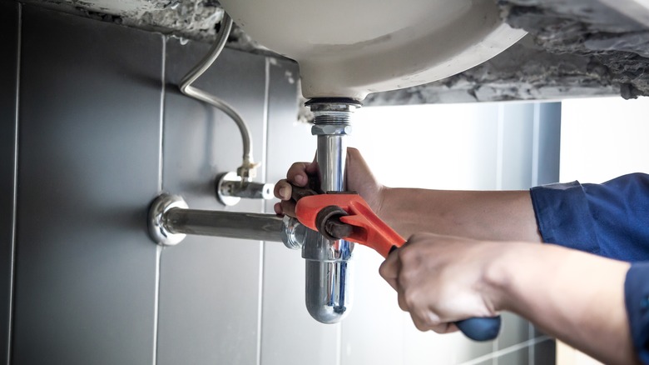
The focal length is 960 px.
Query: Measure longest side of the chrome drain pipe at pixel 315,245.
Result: approx. 0.252 m
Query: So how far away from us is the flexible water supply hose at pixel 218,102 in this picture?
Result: approx. 1.331 m
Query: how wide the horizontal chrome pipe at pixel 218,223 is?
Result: approx. 0.030 m
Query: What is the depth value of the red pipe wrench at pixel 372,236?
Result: approx. 0.939 m
